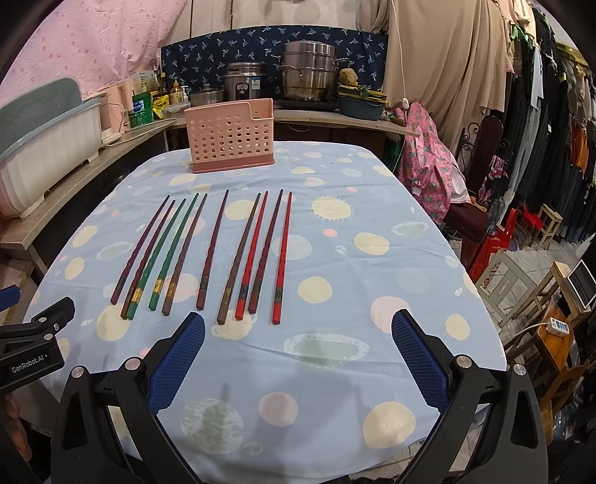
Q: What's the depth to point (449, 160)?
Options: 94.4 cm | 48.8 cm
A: 94.4 cm
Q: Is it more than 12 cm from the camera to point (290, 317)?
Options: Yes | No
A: Yes
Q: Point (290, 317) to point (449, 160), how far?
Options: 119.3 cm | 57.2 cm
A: 119.3 cm
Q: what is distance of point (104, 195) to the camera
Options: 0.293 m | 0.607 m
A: 0.607 m
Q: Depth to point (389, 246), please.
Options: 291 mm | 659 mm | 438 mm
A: 291 mm
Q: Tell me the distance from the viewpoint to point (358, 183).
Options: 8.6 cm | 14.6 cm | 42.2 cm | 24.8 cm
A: 42.2 cm
